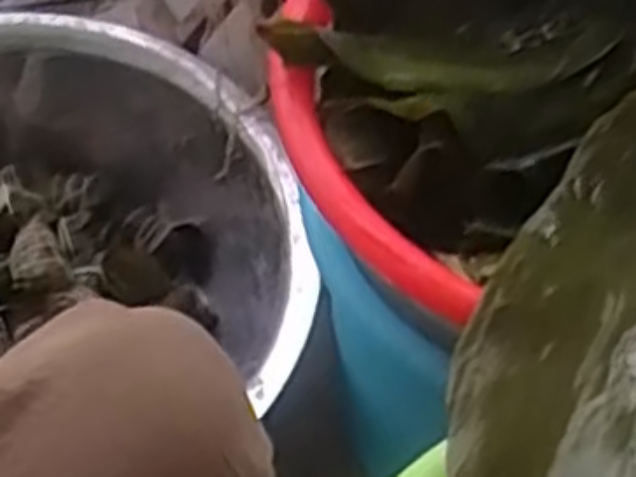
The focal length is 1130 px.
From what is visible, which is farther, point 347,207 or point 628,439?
point 347,207

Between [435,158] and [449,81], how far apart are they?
0.218ft

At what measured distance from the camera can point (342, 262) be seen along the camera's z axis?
28.40 inches

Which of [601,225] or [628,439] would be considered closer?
[628,439]

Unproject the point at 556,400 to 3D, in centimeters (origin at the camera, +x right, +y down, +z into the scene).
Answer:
(9.9, 6.7, 47.5)

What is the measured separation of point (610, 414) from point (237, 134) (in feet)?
1.690

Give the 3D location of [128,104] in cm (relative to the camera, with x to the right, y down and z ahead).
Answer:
(-16.2, -11.4, 96.2)

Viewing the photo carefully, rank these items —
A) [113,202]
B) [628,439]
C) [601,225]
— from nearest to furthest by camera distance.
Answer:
[628,439]
[601,225]
[113,202]

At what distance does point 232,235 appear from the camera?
3.237 feet

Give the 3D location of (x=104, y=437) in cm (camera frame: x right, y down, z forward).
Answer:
(-6.6, 6.2, 34.8)

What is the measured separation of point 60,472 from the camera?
0.336 m

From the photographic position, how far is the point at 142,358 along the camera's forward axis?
36.7 centimetres

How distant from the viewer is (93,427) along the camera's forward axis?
34.8cm

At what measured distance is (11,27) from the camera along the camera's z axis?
959 millimetres

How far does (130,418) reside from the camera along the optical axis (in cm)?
35.4

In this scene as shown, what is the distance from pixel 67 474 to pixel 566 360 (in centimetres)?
23.6

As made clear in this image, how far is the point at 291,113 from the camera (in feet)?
1.971

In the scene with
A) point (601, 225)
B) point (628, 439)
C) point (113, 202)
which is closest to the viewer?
point (628, 439)

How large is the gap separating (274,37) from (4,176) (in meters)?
0.440

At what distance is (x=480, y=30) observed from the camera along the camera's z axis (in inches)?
28.63

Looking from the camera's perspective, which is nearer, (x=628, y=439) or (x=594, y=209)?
(x=628, y=439)

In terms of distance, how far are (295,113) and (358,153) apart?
0.136 ft
